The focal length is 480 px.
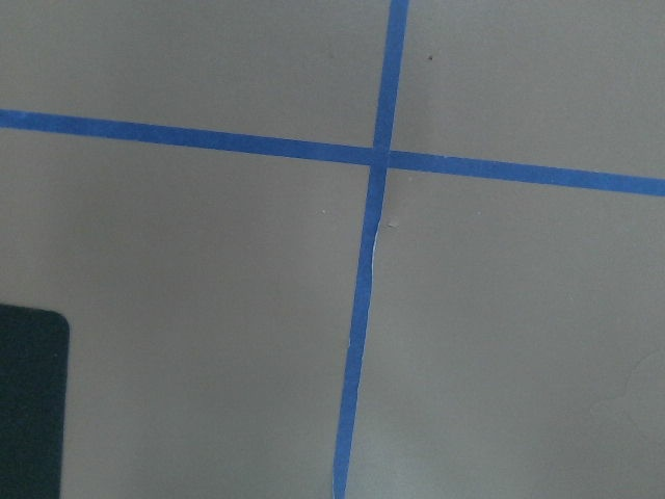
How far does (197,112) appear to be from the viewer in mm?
268

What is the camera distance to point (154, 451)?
305mm

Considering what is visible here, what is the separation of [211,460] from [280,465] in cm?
4.4

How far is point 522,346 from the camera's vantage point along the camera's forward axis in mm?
298

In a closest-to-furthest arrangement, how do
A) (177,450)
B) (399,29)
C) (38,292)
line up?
1. (399,29)
2. (38,292)
3. (177,450)

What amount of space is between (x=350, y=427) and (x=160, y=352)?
0.128 m

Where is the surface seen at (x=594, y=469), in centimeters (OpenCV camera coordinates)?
(17.3, 14.6, 31.5)

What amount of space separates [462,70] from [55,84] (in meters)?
0.226

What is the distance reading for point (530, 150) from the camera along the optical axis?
27.6 centimetres

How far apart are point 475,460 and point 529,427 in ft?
0.133

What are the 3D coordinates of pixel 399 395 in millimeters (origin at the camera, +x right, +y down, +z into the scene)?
(42, 93, 302)

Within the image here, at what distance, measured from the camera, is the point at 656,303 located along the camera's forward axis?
295mm

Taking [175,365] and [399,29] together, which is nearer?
[399,29]

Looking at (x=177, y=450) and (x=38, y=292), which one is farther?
(x=177, y=450)

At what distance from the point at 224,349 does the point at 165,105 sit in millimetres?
147

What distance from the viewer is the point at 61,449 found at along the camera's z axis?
0.996ft

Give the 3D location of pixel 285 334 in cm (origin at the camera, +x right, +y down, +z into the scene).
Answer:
(-2.9, 5.3, 29.3)

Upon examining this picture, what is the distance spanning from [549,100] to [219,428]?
0.279m

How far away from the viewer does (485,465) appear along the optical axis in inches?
12.29

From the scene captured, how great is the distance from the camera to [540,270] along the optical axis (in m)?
0.289

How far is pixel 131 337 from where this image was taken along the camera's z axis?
0.291m

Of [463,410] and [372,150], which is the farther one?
[463,410]

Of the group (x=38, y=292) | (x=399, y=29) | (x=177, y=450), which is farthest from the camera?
(x=177, y=450)
